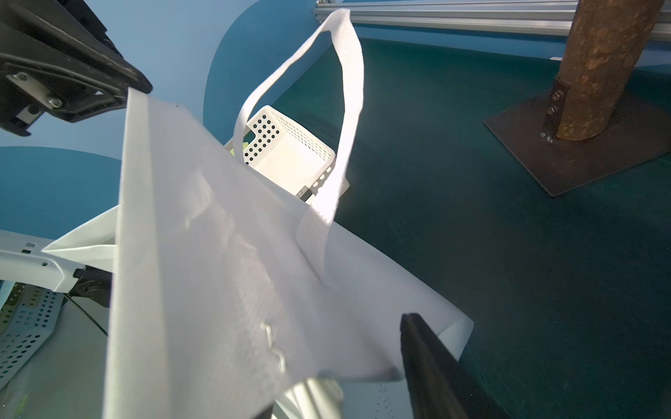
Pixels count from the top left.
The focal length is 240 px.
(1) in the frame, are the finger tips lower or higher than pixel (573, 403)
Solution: Higher.
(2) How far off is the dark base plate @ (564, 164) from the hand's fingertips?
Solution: ~34.3 centimeters.
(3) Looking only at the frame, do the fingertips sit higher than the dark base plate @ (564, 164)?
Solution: No.
